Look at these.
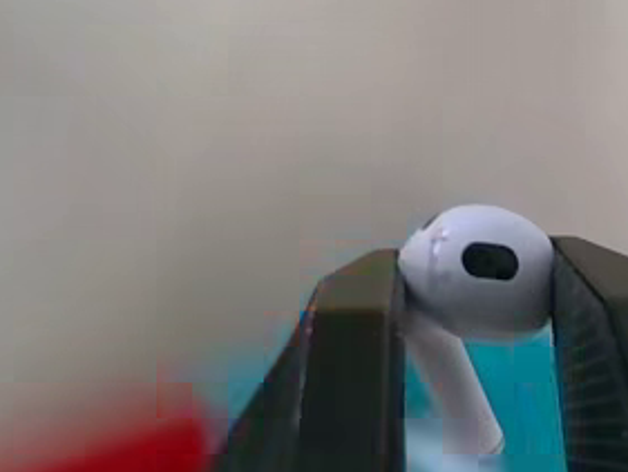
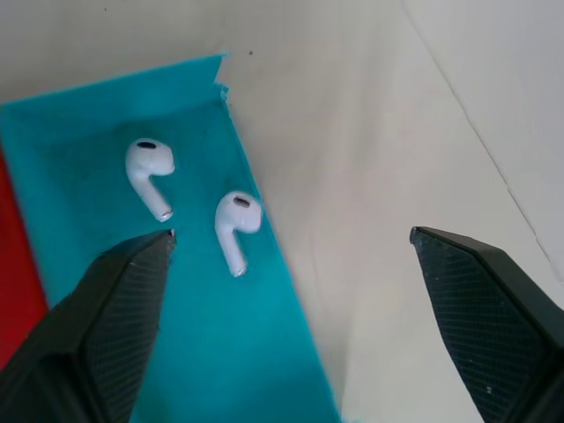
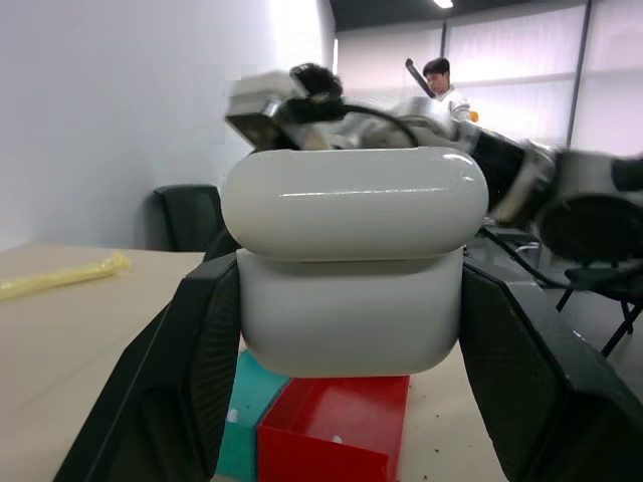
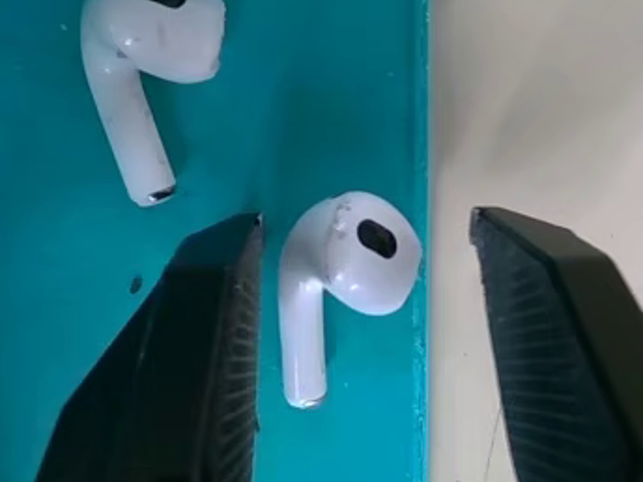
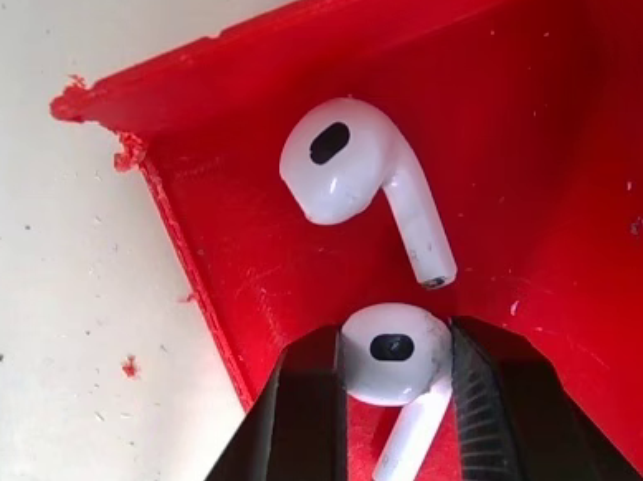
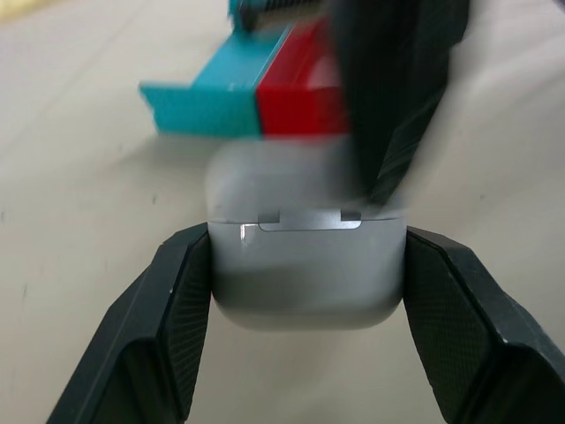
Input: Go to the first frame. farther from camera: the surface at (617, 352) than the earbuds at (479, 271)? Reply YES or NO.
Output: NO
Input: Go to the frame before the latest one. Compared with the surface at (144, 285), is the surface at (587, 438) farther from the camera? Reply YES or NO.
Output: NO
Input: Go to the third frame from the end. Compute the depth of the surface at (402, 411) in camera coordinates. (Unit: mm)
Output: around 130 millimeters
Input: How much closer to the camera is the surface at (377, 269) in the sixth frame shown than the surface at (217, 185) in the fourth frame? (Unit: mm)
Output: 34 millimeters
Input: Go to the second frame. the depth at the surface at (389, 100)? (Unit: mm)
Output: around 236 millimeters
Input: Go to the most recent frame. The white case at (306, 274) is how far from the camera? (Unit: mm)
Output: around 83 millimeters
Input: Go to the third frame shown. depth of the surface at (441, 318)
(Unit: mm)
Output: around 85 millimeters
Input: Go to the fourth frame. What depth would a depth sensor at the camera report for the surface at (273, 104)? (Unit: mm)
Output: around 114 millimeters
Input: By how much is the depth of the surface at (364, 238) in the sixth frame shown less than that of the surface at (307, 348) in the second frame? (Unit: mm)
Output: 114 millimeters
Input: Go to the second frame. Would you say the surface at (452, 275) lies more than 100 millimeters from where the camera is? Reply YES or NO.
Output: NO
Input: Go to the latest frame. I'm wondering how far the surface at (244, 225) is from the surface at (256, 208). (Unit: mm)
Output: around 5 millimeters
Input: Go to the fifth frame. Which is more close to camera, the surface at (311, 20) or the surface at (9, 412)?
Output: the surface at (311, 20)
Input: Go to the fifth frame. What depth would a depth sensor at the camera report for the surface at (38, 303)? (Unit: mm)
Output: around 130 millimeters
